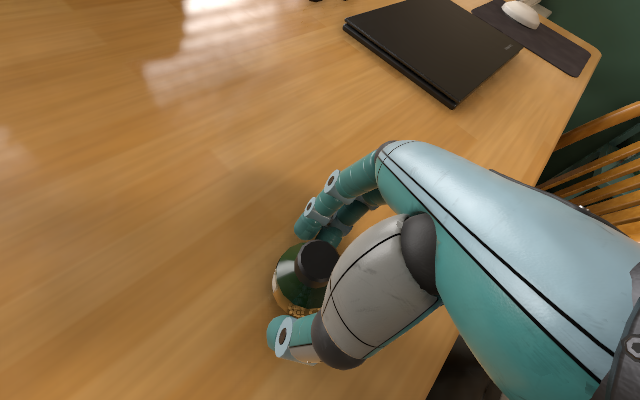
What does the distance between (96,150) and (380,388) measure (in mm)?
292

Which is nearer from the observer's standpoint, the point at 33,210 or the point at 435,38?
the point at 33,210

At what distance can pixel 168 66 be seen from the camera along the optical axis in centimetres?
30.8

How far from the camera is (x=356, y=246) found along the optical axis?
0.320ft

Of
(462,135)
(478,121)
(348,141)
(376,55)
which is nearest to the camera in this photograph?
(348,141)

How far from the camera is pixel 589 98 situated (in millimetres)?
1075

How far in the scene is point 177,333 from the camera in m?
0.181

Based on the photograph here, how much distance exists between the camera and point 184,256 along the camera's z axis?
8.15 inches

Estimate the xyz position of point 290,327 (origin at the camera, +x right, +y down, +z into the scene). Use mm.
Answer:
(-15, 66, 143)

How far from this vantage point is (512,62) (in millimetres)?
542

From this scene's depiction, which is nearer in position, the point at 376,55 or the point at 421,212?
the point at 421,212

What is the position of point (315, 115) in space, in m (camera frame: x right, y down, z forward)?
(-0.005, -0.099, 0.324)

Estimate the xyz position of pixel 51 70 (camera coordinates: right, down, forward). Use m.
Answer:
(-0.259, -0.125, 0.267)

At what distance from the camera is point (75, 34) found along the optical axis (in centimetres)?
30.0

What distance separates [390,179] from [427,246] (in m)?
0.041

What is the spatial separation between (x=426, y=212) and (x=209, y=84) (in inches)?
11.88

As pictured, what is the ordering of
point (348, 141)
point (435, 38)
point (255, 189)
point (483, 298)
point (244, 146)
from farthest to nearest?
point (435, 38)
point (348, 141)
point (244, 146)
point (255, 189)
point (483, 298)

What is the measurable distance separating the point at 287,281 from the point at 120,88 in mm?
261

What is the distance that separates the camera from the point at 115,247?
0.199 m

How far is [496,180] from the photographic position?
82mm

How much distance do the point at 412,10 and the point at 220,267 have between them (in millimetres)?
557

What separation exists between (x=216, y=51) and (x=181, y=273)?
0.909 feet

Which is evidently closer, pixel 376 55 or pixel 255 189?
pixel 255 189
